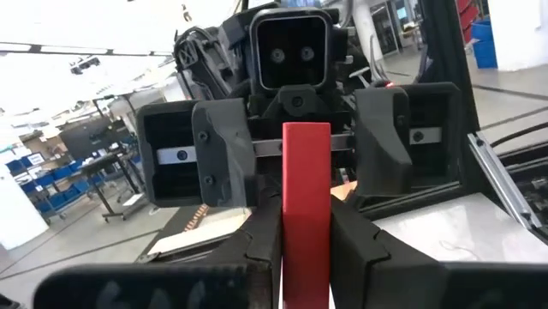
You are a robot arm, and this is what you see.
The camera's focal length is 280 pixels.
Prompt: the spot at pixel (x=404, y=174) vs the spot at pixel (x=35, y=82), which is further away
Response: the spot at pixel (x=35, y=82)

Prompt: Find the real distance, not the image one, between the spot at pixel (x=156, y=25) and the spot at pixel (x=267, y=32). Give it in cm. Round it. Say it as you would aloud.
Response: four hundred ninety-nine centimetres

Prompt: Farther one, the spot at pixel (x=3, y=215) or the spot at pixel (x=267, y=32)?
Response: the spot at pixel (x=3, y=215)

